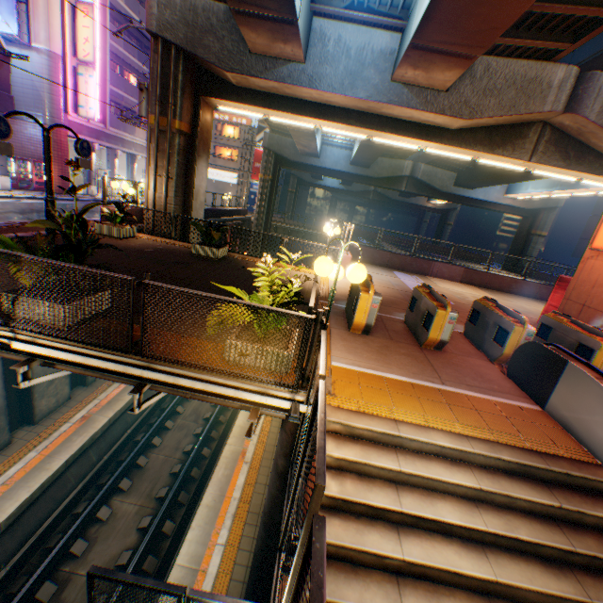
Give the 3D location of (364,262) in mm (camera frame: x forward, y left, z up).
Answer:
(18656, -3877, 2419)

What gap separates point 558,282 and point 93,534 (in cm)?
1766

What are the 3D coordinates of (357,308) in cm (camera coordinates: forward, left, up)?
(688, -128, -16)

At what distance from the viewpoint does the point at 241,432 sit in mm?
11898

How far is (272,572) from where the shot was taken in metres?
5.85

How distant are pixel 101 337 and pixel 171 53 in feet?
42.1

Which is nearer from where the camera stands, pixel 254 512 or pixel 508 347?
pixel 508 347

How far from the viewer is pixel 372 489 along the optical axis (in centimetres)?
372

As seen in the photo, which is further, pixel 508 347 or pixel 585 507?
pixel 508 347

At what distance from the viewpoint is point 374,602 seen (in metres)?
3.06

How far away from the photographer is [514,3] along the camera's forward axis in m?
6.61

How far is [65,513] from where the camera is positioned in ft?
30.5

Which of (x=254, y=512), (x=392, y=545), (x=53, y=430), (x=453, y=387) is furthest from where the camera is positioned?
(x=53, y=430)

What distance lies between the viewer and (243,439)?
38.1 ft

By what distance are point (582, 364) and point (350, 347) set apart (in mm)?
4031

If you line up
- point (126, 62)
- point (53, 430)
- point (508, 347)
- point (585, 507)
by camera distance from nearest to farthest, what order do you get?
point (585, 507) → point (508, 347) → point (53, 430) → point (126, 62)

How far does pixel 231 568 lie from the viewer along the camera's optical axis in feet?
24.7

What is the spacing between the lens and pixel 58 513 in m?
9.05

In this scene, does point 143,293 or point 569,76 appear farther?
point 569,76

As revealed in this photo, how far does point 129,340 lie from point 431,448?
4.53m

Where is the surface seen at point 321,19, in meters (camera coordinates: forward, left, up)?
(10.90, -0.73, 10.20)

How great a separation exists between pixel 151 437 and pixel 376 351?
10487 millimetres

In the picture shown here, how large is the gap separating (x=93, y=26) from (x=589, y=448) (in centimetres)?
3224
